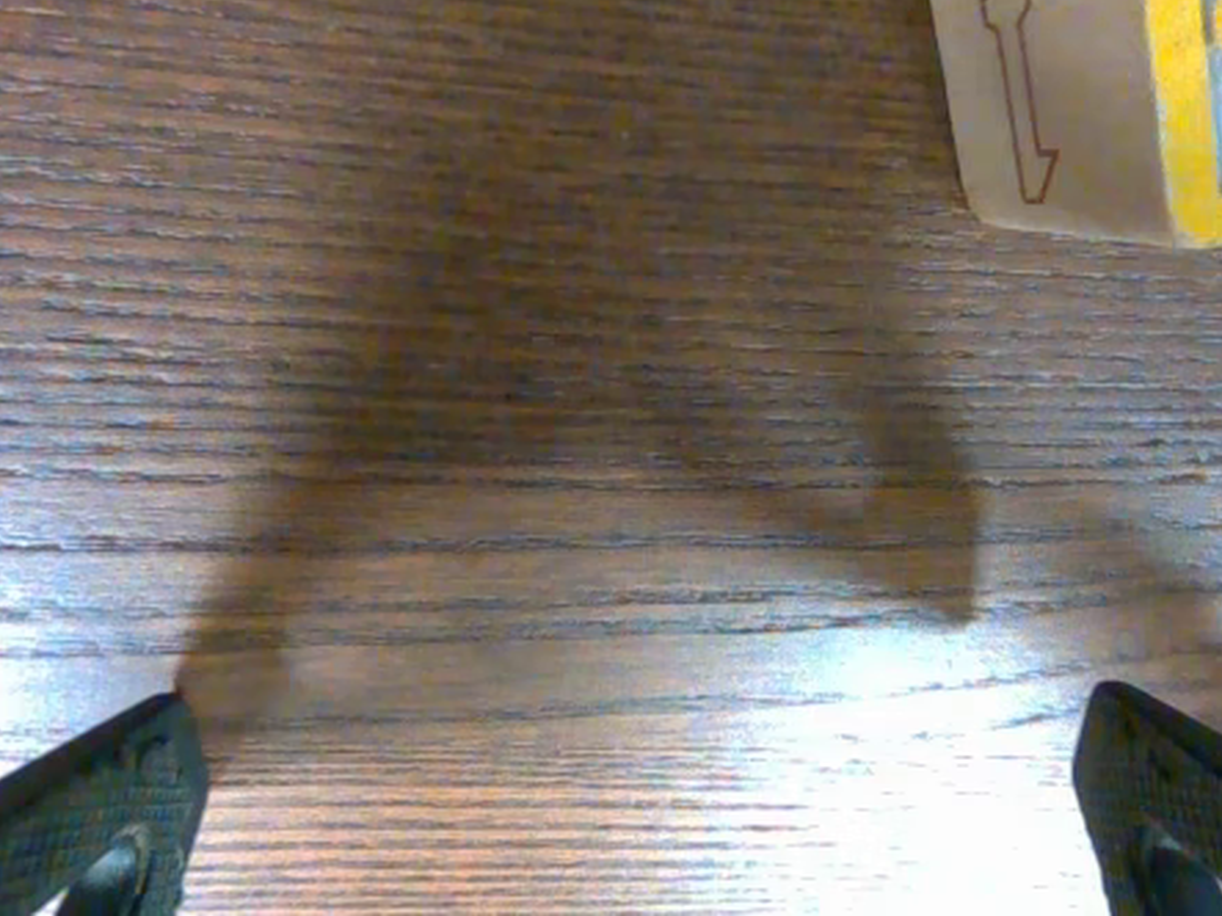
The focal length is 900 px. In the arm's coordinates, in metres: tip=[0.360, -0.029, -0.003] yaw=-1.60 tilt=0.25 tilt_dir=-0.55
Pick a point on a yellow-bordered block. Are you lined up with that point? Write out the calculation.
Yellow-bordered block: at (1215, 75)
Spot straight below the gripper: (628, 696)
Gap right in the picture: about 0.039 m
Gap up in the picture: about 0.065 m
Picture right, in the arm's axes = (cos(yaw), sin(yaw)) = (cos(-1.60), sin(-1.60)) = (-0.029, -1.000)
Picture up, in the arm's axes = (-sin(yaw), cos(yaw)) = (1.000, -0.029)
Move = gap right * picture right + gap up * picture up = 0.039 * (-0.029, -1.000) + 0.065 * (1.000, -0.029) = (0.064, -0.041) m
Target = tip + move = (0.360, -0.029) + (0.064, -0.041) = (0.424, -0.070) m
Distance to move = sqrt(0.064^2 + (-0.041)^2) = 0.076 m
Lined up (within 0.02 m)? 0.076 >= 0.02, so no
